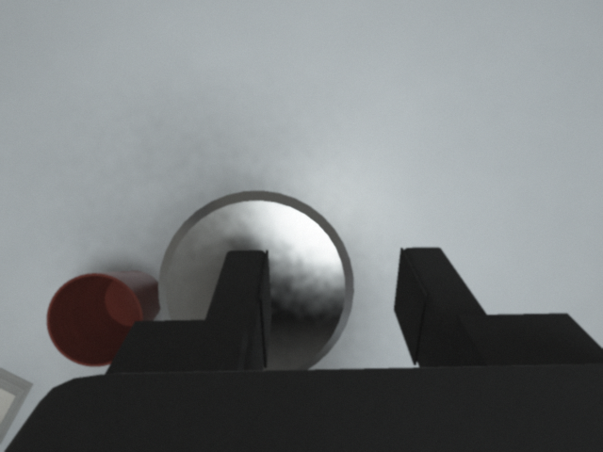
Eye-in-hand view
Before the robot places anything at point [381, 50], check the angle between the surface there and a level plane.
approx. 0 deg
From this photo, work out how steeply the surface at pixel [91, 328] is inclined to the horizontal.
approx. 83 deg
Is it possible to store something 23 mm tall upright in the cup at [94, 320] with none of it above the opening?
yep
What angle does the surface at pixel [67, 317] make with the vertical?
approx. 7 deg
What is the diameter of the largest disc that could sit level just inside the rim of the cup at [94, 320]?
approx. 45 mm
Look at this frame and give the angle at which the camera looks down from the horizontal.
approx. 87 deg
